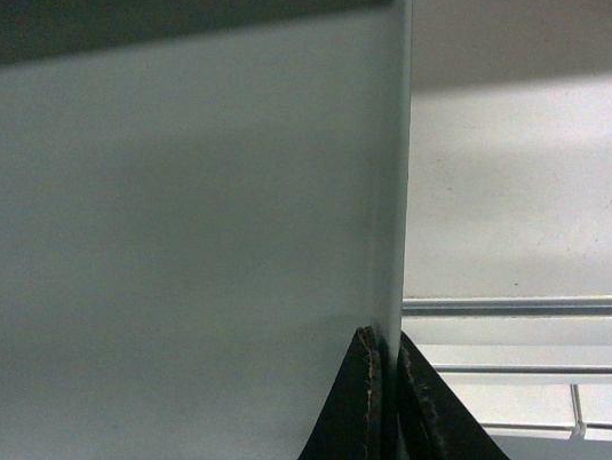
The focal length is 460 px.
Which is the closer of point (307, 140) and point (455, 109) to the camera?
point (307, 140)

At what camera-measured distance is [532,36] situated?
0.909 feet

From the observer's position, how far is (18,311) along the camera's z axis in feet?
0.440

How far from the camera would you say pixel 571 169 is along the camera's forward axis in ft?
0.762

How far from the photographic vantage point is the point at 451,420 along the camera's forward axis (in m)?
0.070

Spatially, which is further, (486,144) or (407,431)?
(486,144)

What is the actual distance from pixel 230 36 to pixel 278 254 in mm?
75

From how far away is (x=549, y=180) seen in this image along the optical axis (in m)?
0.233

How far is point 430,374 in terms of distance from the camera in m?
0.080

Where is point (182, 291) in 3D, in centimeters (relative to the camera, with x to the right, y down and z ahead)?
(-3.2, 1.6, 12.2)

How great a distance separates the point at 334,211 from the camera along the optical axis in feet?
0.380

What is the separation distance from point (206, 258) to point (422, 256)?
0.141 metres

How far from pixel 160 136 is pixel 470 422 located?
0.382 feet

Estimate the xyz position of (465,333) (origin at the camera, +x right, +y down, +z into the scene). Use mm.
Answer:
(78, 51, 219)

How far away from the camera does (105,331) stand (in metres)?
0.123

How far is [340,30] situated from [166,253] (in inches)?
3.17

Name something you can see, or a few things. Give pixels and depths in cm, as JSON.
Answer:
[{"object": "tray", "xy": [167, 245], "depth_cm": 12.8}]

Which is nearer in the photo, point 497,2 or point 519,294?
point 519,294
